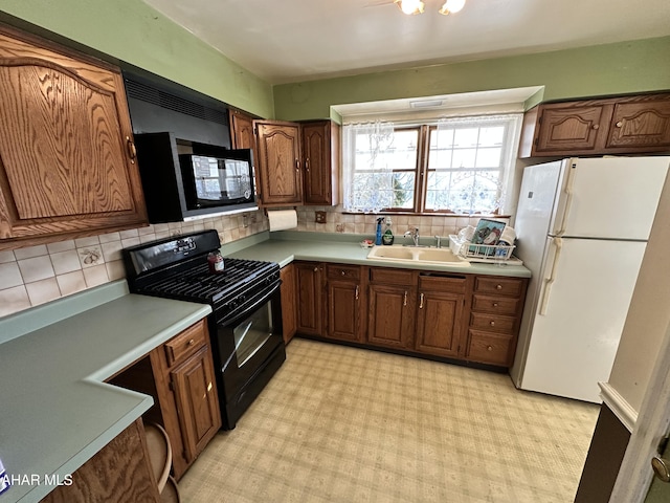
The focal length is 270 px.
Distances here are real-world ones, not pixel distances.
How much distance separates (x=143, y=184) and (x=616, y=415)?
216 cm

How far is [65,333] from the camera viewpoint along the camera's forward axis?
1.21m

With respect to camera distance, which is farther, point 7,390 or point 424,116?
point 424,116

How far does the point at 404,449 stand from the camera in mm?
1581

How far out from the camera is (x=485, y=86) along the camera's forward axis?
199 cm

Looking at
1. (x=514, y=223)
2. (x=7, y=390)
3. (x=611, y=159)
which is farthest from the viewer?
(x=514, y=223)

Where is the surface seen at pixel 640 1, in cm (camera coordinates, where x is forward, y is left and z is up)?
(135, -153, 126)

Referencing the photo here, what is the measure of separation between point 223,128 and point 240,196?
0.56m

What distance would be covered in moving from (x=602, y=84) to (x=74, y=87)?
2972 millimetres

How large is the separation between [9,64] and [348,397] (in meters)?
2.34

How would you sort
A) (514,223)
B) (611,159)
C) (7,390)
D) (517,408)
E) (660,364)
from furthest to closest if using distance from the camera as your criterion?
(514,223) → (517,408) → (611,159) → (7,390) → (660,364)

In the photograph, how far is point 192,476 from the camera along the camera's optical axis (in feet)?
4.74

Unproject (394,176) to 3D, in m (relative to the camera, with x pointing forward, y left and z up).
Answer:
(2.69, -0.59, 0.75)

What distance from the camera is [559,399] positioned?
1.94 meters

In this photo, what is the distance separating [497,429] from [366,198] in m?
2.09

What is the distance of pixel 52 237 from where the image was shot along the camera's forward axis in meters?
1.08

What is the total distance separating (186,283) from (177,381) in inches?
23.6

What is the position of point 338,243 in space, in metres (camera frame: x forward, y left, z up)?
(2.85, -0.04, 0.08)

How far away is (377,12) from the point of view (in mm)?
1463

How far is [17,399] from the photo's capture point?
851 millimetres

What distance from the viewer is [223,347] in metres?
1.53

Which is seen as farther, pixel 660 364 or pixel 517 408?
pixel 517 408

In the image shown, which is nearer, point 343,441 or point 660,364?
point 660,364
